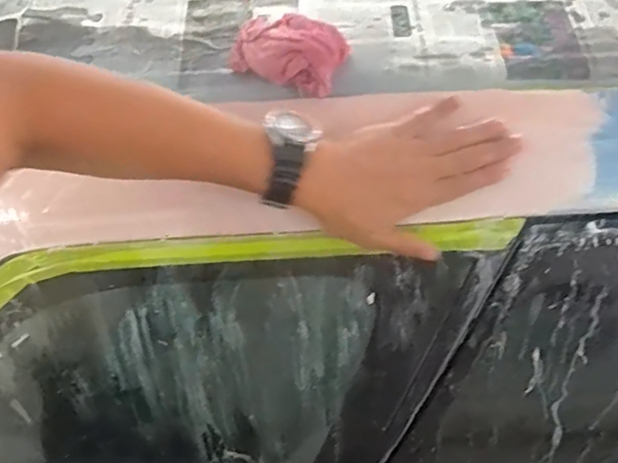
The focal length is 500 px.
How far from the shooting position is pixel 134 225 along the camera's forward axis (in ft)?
1.52

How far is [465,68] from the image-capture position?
49.6 centimetres

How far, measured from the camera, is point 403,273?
49.3 cm

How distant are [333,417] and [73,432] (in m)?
0.32

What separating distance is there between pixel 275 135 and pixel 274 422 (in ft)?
1.23

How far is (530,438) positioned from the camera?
2.116ft

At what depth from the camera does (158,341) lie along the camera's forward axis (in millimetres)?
524

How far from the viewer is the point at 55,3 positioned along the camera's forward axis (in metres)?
0.59

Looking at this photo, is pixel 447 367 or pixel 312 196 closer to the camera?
pixel 312 196

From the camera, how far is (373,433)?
24.04 inches

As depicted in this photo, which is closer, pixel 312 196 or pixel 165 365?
pixel 312 196

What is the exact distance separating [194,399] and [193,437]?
0.08 m

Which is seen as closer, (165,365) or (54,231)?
(54,231)

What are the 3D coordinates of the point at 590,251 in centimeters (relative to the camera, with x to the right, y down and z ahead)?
(26.7, 2.0, 48.4)

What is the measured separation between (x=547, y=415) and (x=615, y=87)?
1.266ft

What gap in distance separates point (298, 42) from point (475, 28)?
201 millimetres

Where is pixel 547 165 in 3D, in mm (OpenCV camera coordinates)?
(210, -57, 454)

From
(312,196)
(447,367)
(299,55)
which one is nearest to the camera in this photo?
(312,196)

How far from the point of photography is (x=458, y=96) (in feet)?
1.46

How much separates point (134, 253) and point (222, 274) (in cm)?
8.6

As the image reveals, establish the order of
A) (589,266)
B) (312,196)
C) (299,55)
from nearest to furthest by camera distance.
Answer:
(312,196) < (299,55) < (589,266)

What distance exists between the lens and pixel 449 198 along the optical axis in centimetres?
44.8

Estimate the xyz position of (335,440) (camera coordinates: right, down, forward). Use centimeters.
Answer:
(3.3, 26.8, 62.2)
